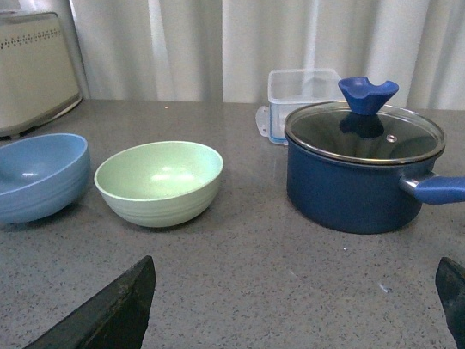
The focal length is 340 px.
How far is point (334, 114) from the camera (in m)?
0.402
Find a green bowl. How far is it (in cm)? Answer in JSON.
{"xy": [160, 184], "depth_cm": 41.8}
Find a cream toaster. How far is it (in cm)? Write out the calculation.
Position in the image: (32, 88)
Edge pixels: (33, 12), (33, 126)
Size in the image = 126 - 12 = 114 px
Real size ≈ 20.3 cm
Distance = focal length × real size / size in the image = 340 × 20.3 / 114 = 60.5 cm
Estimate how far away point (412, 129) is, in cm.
36.7
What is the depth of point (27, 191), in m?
0.317
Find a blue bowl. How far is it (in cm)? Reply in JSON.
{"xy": [41, 184], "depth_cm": 32.2}
